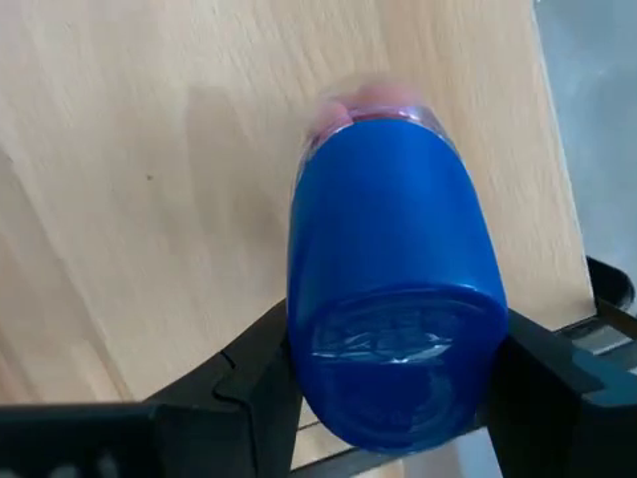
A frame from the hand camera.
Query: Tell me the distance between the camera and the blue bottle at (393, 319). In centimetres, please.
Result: 7.3 centimetres.
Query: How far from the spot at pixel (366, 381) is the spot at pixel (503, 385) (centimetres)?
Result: 2.5 centimetres.
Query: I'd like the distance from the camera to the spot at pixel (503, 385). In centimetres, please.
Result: 7.7 centimetres.
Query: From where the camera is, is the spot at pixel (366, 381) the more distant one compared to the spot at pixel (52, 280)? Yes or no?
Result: No.
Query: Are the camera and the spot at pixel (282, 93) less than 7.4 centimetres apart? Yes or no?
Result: No.
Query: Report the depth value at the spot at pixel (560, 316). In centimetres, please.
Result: 18.0 centimetres.
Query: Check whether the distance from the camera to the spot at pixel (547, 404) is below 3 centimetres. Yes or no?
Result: No.
